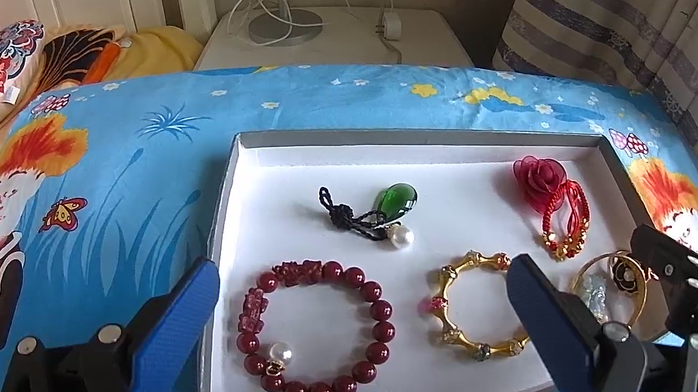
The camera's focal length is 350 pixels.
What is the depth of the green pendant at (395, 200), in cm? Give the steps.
Physical size: about 2.6 cm
Edge pixels: (382, 212), (413, 187)
Size in pixels = sqrt((413 - 382)^2 + (212 - 187)^2) = 40 px
Distance = focal length * physical size / size in pixels = 350 * 2.6 / 40 = 22.8 cm
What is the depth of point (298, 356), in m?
0.154
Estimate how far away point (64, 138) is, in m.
0.227
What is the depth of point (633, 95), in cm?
37.1
